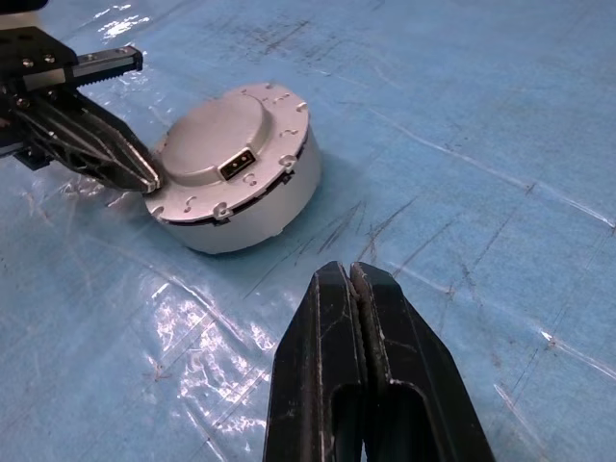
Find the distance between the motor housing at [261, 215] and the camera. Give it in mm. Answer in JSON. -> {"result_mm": 171}
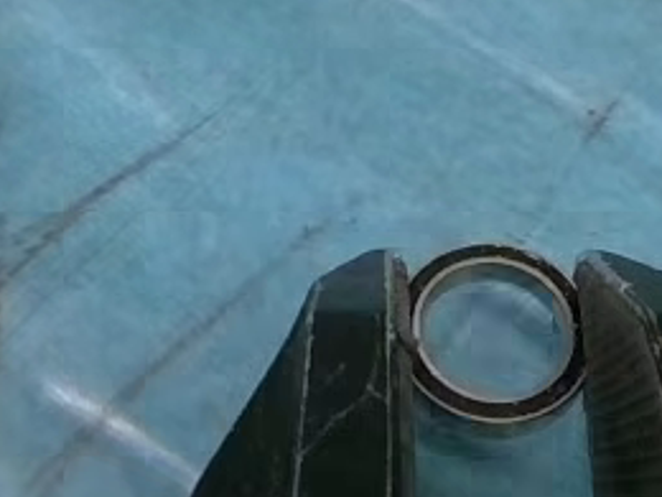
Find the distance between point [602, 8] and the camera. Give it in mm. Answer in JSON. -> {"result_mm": 148}
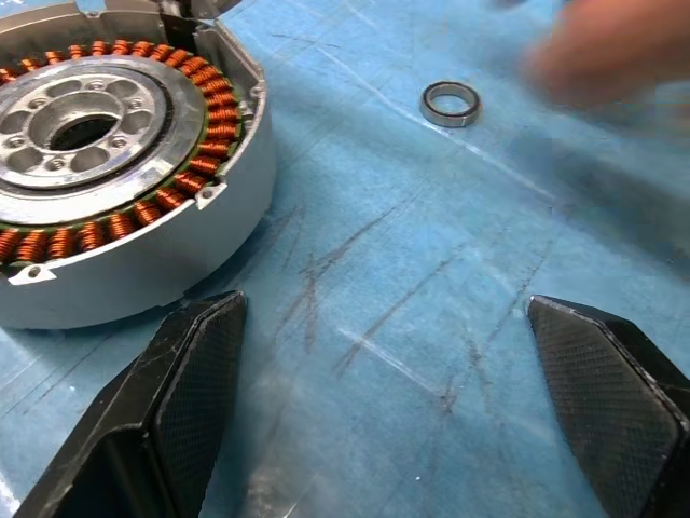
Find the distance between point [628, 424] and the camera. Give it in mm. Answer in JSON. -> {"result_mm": 66}
